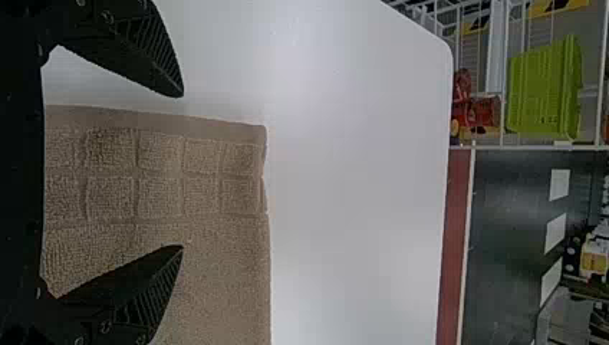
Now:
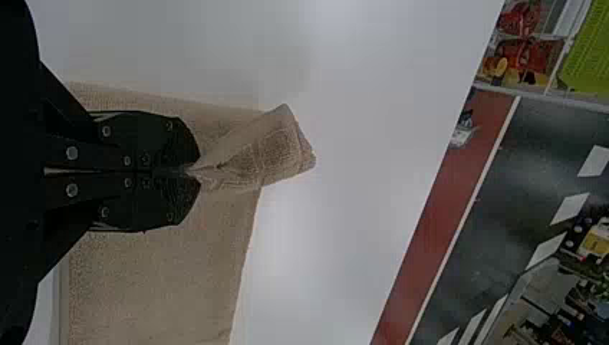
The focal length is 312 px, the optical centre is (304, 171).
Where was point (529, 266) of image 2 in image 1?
[542, 302]
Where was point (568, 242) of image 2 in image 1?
[567, 266]
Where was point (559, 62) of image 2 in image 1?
[503, 115]
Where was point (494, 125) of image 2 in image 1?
[462, 174]
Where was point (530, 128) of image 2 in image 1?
[491, 168]
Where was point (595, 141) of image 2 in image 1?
[551, 166]
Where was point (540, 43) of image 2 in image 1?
[480, 102]
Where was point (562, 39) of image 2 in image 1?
[497, 95]
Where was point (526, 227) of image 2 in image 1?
[524, 262]
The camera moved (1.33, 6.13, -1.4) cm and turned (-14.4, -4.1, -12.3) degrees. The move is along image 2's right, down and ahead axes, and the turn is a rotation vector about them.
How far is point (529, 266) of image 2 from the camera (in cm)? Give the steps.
In image 1: (542, 302)
Lens distortion: small
Without the rotation = (542, 302) rotated by (14.4, 4.1, 12.3) degrees = (531, 269)
Parallax in y = 269 - 266 = 3 px, too small to triangulate
Estimated depth ≈ 545.7 cm
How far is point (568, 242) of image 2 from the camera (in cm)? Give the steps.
In image 1: (567, 266)
Lens distortion: small
Without the rotation = (567, 266) rotated by (14.4, 4.1, 12.3) degrees = (570, 244)
Parallax in x = 570 - 568 = 2 px, too small to triangulate
Estimated depth ≈ 670.6 cm
